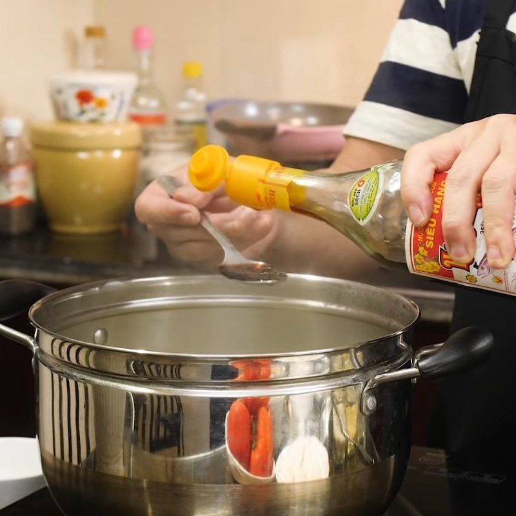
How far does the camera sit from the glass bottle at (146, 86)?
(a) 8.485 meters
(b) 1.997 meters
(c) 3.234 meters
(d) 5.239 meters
b
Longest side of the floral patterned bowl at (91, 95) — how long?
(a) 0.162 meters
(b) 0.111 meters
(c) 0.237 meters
b
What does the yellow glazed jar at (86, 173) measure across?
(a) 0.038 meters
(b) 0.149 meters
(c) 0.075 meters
b
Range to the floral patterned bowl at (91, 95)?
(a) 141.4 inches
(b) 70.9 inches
b
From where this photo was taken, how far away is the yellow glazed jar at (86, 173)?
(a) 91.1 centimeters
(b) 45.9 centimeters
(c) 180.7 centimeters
c
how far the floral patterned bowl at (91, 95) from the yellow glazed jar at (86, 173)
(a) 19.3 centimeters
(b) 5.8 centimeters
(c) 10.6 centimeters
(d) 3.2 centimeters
c
